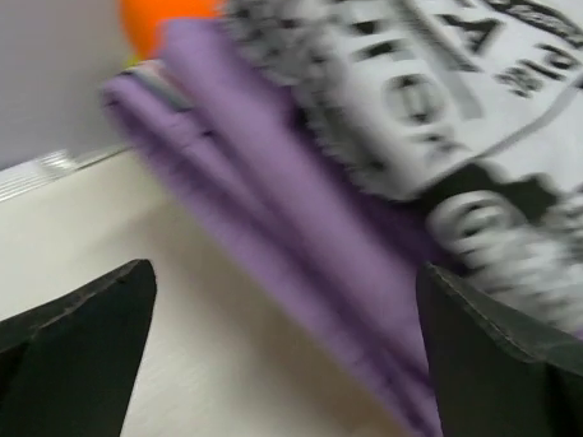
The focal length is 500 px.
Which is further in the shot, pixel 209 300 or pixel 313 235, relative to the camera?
pixel 209 300

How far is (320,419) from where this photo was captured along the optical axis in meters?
0.219

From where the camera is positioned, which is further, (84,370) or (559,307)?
(559,307)

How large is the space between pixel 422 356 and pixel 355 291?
0.030m

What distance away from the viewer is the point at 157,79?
0.656 ft

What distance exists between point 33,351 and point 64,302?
2.4cm

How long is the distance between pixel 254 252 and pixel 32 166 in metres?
0.171

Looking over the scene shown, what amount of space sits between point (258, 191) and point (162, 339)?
0.097m

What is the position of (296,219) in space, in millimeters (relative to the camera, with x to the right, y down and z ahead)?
(2, 0, 171)

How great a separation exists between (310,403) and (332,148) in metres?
0.117

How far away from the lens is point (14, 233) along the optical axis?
25.9cm

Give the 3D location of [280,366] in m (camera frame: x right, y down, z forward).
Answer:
(-0.005, 0.069, 0.233)

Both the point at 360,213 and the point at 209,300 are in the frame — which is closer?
the point at 360,213

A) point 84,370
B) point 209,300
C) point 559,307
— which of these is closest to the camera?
point 84,370

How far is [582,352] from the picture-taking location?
0.079 metres

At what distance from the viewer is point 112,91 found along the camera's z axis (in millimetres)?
206

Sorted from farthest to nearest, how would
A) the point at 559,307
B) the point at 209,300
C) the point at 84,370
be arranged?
the point at 209,300, the point at 559,307, the point at 84,370

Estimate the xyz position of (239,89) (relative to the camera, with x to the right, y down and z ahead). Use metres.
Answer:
(-0.019, -0.048, 0.186)

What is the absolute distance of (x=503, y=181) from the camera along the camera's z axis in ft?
0.548

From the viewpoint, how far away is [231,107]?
0.598 feet

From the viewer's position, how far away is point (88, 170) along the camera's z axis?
0.297 m

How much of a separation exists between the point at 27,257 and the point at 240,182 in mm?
134

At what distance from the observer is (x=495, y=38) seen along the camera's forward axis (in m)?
0.237
